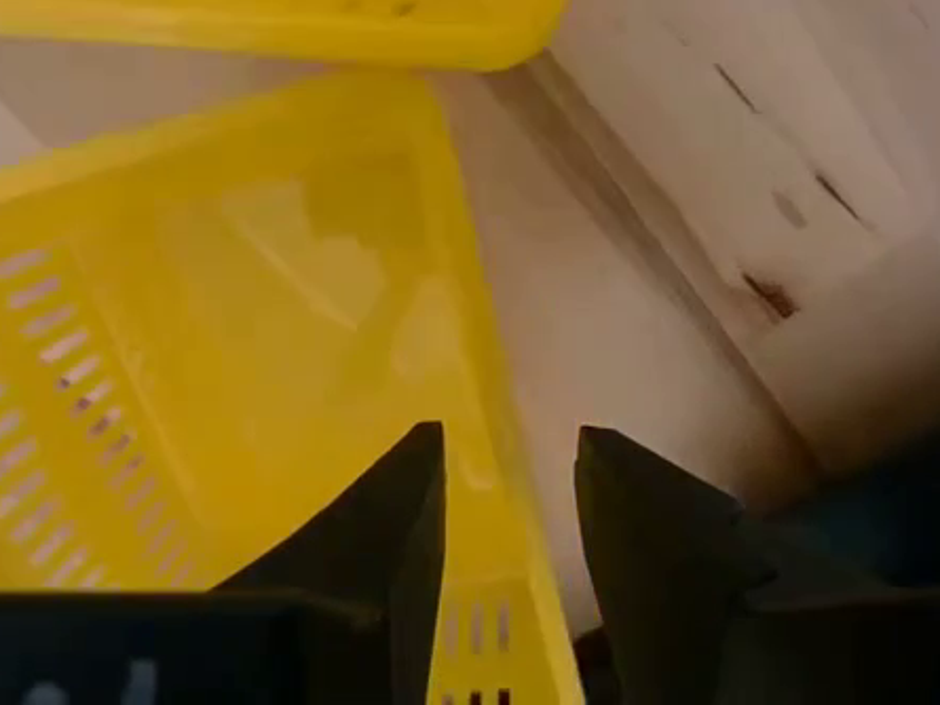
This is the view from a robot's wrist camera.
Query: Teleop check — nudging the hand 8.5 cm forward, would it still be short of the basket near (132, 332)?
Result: no
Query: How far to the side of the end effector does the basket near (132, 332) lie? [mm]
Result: left 86 mm
